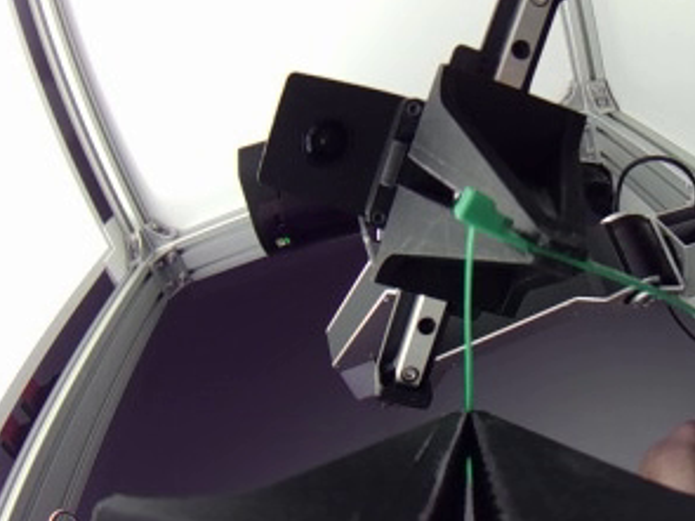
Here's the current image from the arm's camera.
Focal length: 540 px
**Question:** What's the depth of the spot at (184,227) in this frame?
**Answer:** 88.6 centimetres.

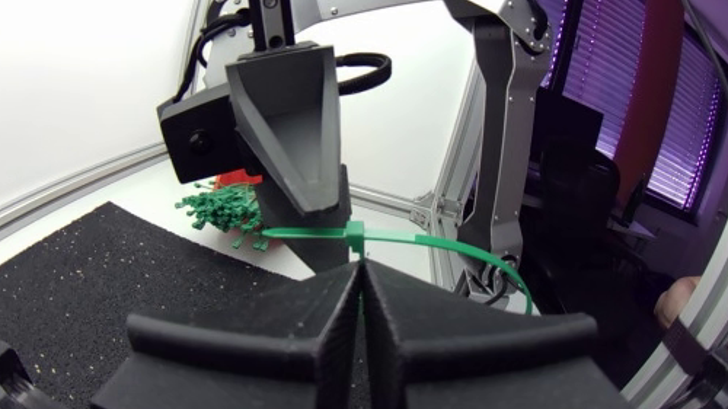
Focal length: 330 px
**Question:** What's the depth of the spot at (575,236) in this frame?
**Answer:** 120.0 centimetres.

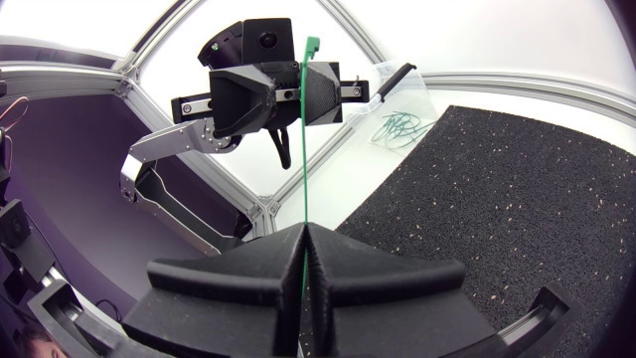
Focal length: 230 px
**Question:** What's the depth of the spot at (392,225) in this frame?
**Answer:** 38.4 centimetres.

